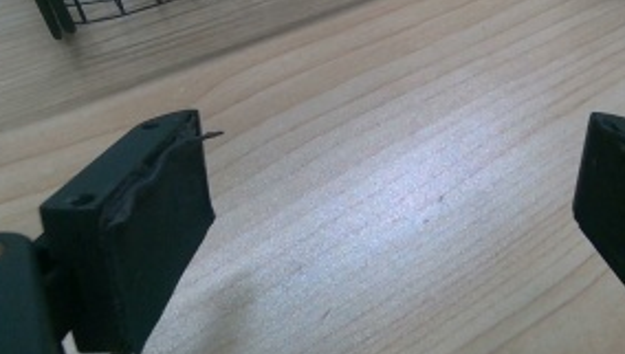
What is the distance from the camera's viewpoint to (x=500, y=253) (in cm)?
14.0

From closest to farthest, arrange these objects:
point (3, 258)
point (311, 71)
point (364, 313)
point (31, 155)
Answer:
point (3, 258) → point (364, 313) → point (31, 155) → point (311, 71)

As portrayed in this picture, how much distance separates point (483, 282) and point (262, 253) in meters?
0.06

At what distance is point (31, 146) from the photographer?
0.500 ft

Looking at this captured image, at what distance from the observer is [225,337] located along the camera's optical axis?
12.7cm

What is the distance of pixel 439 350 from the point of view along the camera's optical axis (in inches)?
4.96

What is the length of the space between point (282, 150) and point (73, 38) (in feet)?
0.29

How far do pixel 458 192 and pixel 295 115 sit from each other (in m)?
0.06

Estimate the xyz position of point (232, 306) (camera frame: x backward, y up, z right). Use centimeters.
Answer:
(-13.1, -3.4, -2.1)

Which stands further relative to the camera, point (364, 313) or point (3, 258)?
point (364, 313)

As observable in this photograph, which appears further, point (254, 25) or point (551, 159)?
point (254, 25)

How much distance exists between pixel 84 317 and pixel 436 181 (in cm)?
10.8

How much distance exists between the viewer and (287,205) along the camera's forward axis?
5.74 inches

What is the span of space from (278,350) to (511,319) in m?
0.06

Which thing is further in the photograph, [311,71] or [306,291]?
[311,71]

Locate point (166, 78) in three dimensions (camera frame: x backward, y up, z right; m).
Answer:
(-0.168, 0.034, -0.050)

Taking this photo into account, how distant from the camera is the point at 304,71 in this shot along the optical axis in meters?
0.17

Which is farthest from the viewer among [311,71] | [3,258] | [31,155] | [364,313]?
[311,71]

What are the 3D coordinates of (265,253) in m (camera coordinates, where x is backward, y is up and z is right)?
(-0.138, -0.021, -0.013)

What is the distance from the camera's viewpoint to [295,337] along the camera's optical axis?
0.13 meters

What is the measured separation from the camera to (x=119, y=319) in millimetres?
73

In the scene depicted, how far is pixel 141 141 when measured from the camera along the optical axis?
86 millimetres

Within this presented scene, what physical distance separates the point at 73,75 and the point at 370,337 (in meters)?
0.13
